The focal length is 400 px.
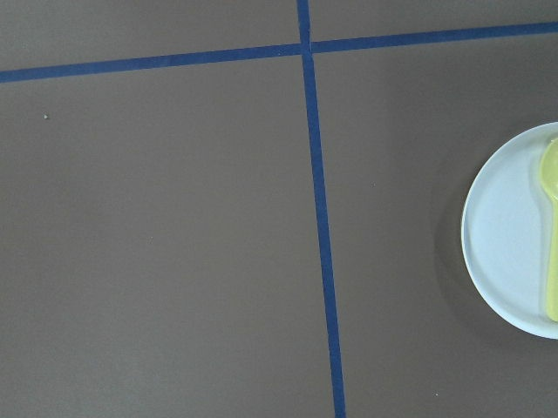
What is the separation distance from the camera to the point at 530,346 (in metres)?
0.372

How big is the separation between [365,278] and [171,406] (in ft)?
0.701

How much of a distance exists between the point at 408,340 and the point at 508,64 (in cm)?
26.6

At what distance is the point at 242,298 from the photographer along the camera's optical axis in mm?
368

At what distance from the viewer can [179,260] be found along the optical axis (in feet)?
1.202

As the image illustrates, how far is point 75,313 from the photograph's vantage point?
0.367 metres

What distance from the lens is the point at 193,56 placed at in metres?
0.360

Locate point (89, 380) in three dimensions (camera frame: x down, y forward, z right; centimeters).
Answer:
(15.5, 37.0, -17.4)

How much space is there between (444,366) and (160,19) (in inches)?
15.94

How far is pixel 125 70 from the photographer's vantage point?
36.0 cm

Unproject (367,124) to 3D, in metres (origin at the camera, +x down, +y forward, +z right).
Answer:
(-0.077, 0.363, 0.079)

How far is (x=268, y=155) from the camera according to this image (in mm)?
363

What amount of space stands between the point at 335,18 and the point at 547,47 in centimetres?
19.3

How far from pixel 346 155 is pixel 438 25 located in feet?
0.464

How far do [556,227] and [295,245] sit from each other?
237 millimetres

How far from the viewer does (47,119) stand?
14.20 inches

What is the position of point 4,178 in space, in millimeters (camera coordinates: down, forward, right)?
(-29, 362, -246)

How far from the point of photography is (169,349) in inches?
14.54
